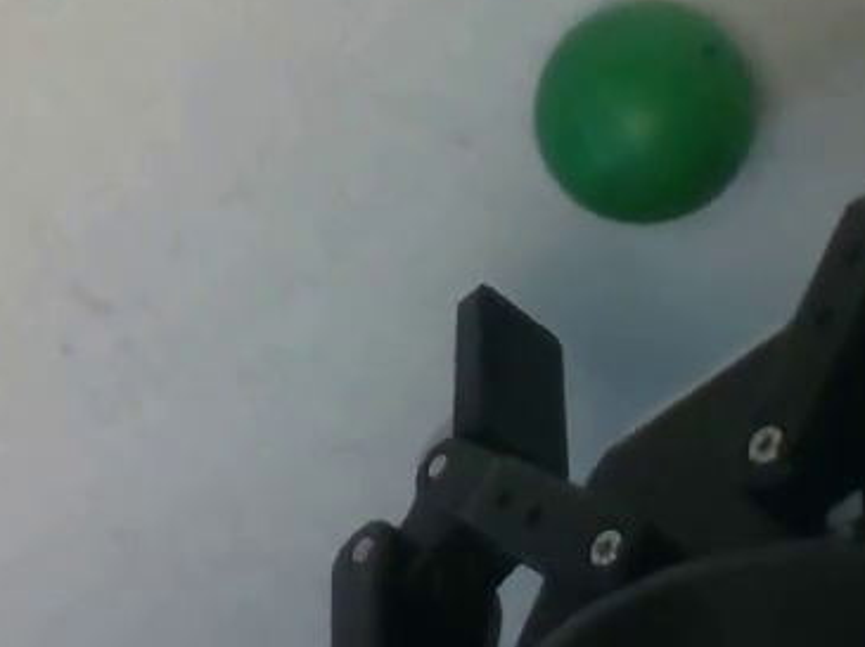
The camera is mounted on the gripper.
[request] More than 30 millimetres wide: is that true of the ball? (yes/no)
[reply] yes
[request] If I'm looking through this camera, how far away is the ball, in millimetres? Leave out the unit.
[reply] 266
